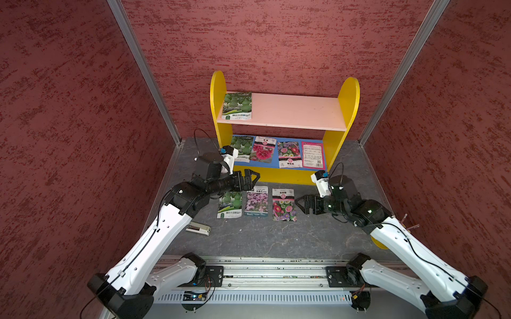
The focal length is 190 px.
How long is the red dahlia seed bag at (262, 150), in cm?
15.3
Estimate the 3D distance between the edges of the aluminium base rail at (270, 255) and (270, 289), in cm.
12.1
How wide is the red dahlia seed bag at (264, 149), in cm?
10.9
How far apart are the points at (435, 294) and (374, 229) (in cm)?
16.4
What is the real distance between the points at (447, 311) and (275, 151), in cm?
75.5
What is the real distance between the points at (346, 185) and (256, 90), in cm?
67.7
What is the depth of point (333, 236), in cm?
85.9
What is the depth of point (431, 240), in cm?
76.7
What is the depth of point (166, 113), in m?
1.082
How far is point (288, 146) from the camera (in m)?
1.006
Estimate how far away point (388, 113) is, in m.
1.031
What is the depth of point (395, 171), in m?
0.979
